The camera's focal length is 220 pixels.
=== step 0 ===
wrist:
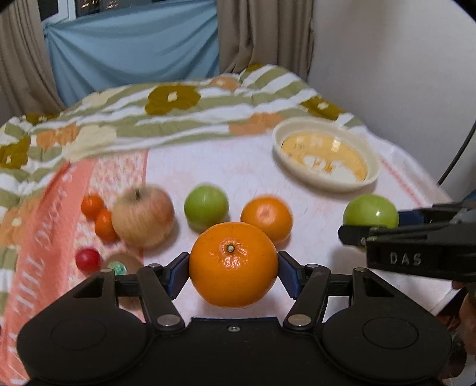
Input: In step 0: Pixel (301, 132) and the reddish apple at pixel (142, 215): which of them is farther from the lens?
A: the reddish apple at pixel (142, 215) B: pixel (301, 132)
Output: B
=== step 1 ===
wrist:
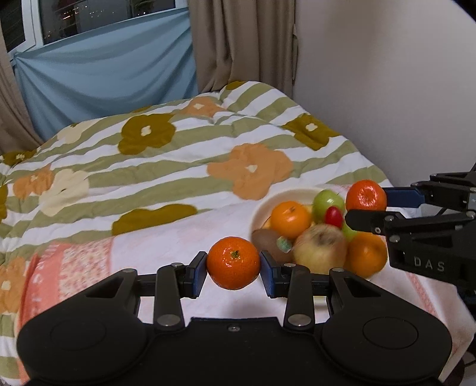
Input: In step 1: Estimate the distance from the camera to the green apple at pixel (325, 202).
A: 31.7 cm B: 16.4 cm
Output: A
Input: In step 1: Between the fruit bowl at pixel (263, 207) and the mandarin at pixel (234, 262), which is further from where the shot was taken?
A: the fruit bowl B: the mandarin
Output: A
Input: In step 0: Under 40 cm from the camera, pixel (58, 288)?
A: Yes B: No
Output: A
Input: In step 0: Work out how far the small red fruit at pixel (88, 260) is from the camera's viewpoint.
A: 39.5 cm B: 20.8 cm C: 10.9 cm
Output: B
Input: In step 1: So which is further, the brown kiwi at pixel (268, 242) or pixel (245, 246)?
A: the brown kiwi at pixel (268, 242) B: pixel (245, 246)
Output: A
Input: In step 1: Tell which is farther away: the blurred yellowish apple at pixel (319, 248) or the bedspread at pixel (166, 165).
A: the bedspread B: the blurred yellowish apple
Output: A
